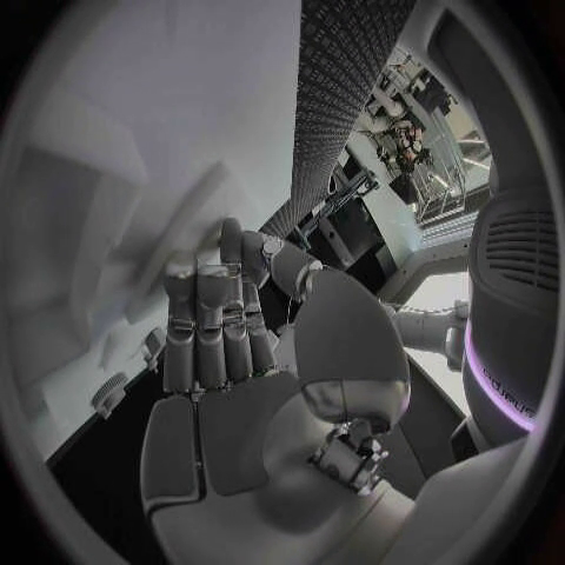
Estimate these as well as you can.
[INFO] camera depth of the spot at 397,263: 254 cm
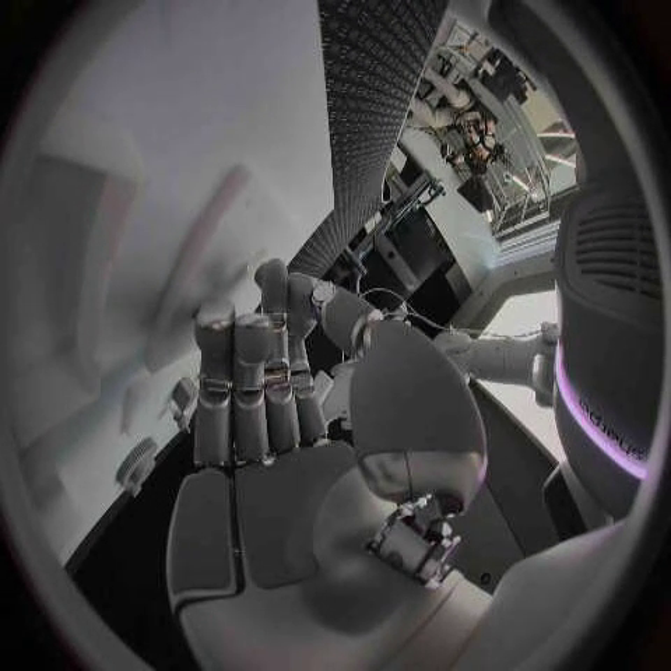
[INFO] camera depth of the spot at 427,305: 266 cm
